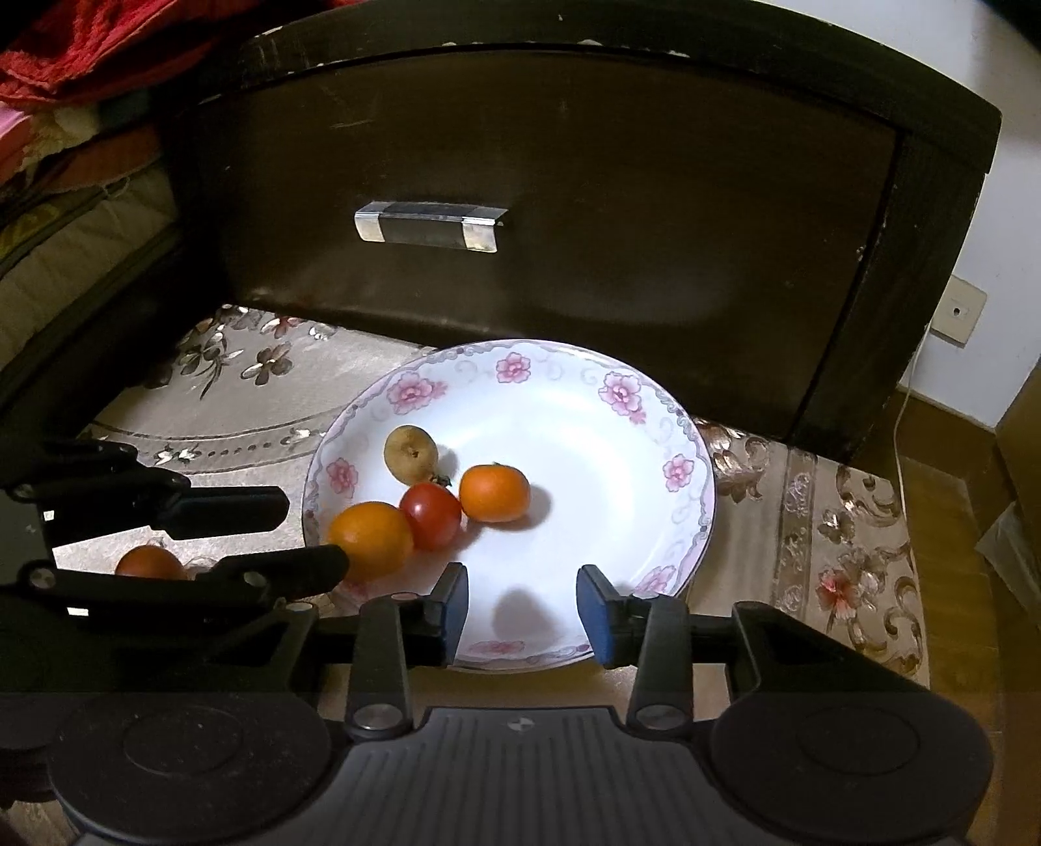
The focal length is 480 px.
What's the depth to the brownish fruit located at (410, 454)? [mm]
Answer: 218 millimeters
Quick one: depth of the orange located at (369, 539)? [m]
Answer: 0.171 meters
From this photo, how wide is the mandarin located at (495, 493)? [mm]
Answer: 31 millimeters
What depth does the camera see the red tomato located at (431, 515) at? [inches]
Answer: 7.7 inches
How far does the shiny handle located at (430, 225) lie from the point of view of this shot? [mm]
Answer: 230 millimeters
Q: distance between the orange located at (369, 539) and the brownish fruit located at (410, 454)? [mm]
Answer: 57 millimeters
